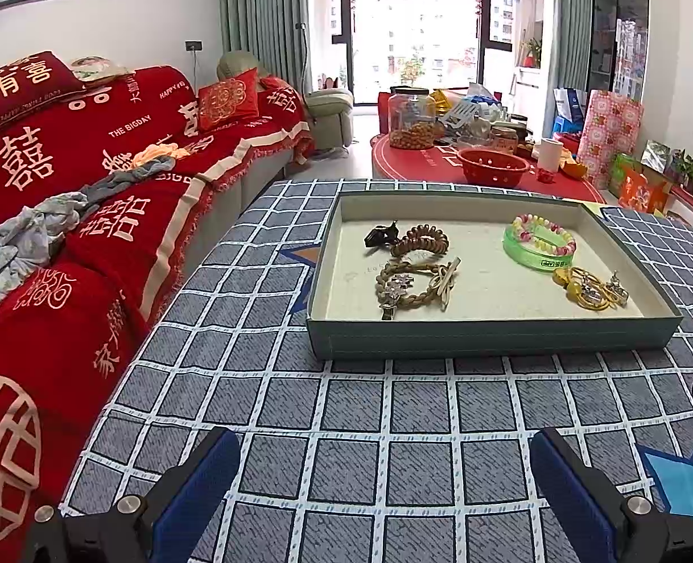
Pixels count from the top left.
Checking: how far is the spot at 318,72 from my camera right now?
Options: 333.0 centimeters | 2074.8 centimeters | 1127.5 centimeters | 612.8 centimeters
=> 333.0 centimeters
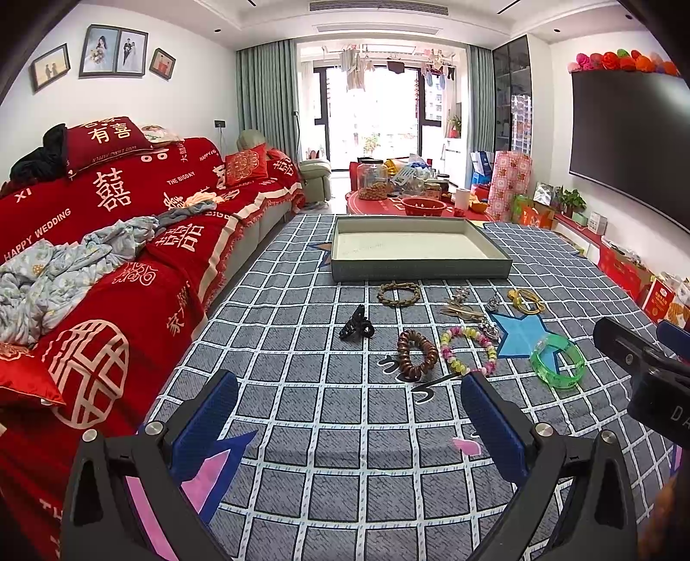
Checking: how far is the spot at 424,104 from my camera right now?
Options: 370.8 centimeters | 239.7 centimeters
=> 370.8 centimeters
